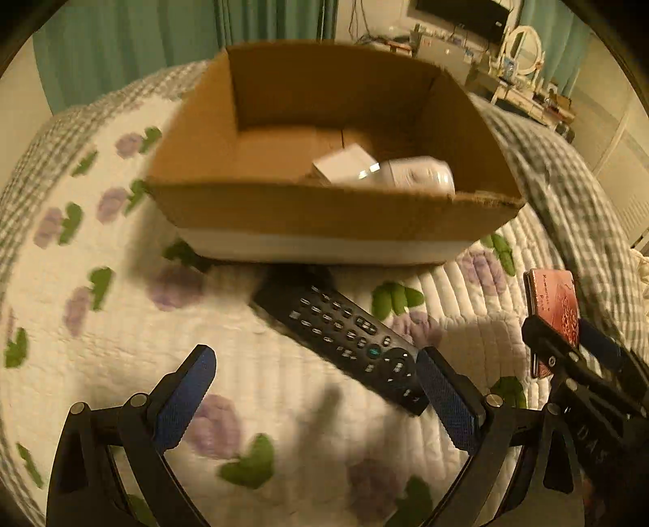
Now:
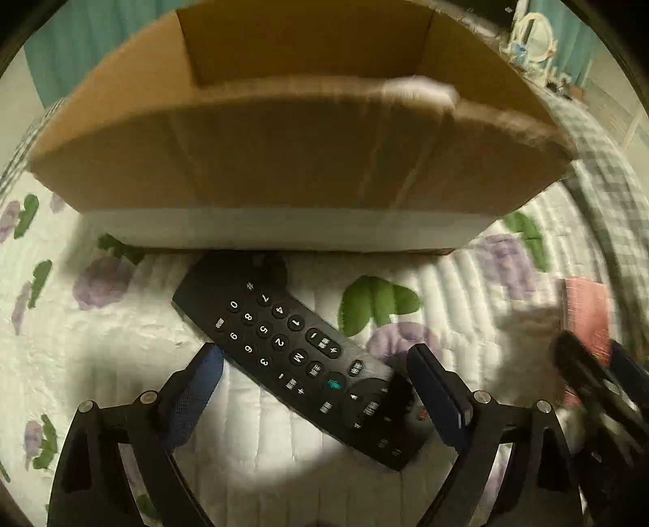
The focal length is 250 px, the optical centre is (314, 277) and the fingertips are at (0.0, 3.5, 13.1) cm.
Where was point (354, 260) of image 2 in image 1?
[378, 271]
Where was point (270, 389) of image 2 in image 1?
[330, 358]
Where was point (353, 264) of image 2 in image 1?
[377, 273]
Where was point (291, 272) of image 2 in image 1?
[336, 278]
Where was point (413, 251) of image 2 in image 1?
[417, 264]
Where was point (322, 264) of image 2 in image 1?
[357, 273]
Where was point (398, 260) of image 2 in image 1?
[407, 270]
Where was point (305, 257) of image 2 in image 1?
[344, 268]
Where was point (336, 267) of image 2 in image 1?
[366, 275]
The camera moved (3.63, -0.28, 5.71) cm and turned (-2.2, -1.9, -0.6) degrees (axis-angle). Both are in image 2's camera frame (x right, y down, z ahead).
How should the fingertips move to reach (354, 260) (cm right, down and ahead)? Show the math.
Same point in image 1: (378, 271)
Lens distortion: small
With the camera's turn undone = (378, 271) rotated by (2.2, 1.9, 0.6) degrees = (387, 262)
Shift in x = 387 - 354 = 33 px
Pixels from centre = 387 - 314 = 73 px
Depth = (focal length * move right - pixels from centre * move ahead) / shift = (250 * 3.63 - 73 * 5.71) / 33 = (907.5 - 416.83) / 33 = 490.67 / 33 = 14.9 cm
Right of the camera = (x - centre x) * depth / focal length = (354 - 314) * 14.9 / 250 = 2.4 cm
Down from the camera = (y - centre y) * depth / focal length = (260 - 277) * 14.9 / 250 = -1.0 cm
From the fingertips = (right, down, depth) - fingertips = (2.4, -1.0, 14.9) - (0.0, 3.5, 13.1) = (2.4, -4.5, 1.8) cm
If I closed now, would that point be between the fingertips? no
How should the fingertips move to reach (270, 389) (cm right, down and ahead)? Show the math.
Same point in image 1: (330, 358)
Lens distortion: too large to triangulate
Estimated depth ≈ 10.5 cm
Right of the camera ≈ -2.0 cm
Down from the camera ≈ 5.1 cm
From the fingertips = (right, down, depth) - fingertips = (-2.0, 5.1, 10.5) - (0.0, 3.5, 13.1) = (-2.0, 1.6, -2.6) cm
If I closed now, would that point be between the fingertips? maybe
